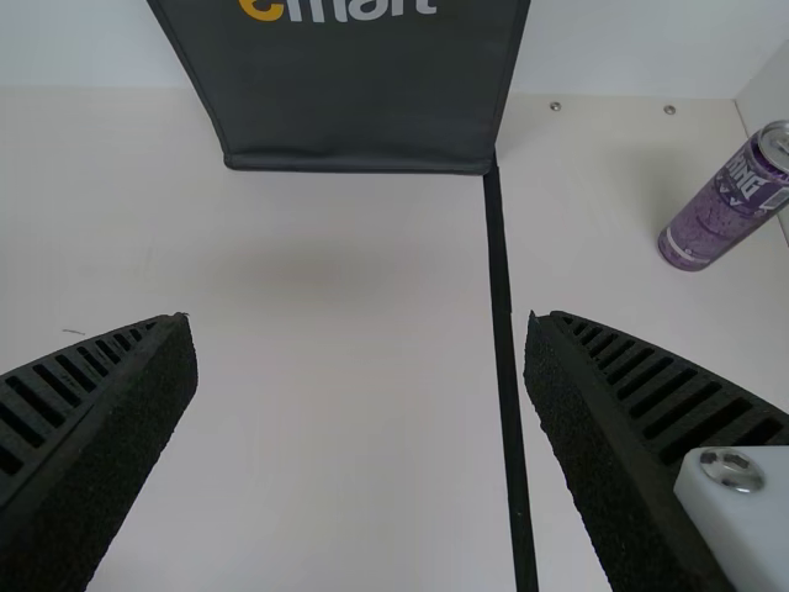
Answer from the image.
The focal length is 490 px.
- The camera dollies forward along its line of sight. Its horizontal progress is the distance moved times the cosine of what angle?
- 66°
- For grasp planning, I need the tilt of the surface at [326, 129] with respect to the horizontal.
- 88°
